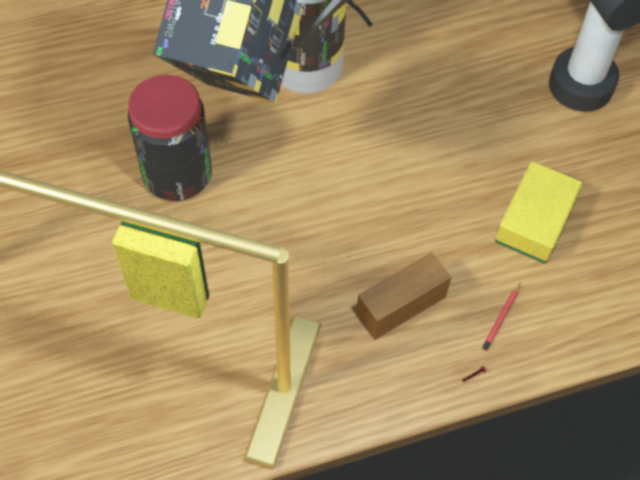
Is it the jar seen at (170,137) or pixel (52,101) that's closer to the camera?
Answer: the jar seen at (170,137)
Is it pixel (353,3) or the sponge seen at (538,212) that's closer to the camera?
Answer: the sponge seen at (538,212)
Determine the distance from the sponge seen at (538,212) to the jar seen at (170,137). Report lengths in cm. Spell it out.
Answer: forty centimetres
distance from the block seen at (403,295) to pixel (180,197) (cm)? Spell it out.
Answer: twenty-eight centimetres
distance camera the block seen at (403,295)
Report lengths in cm. Spell it out.
Answer: one hundred six centimetres
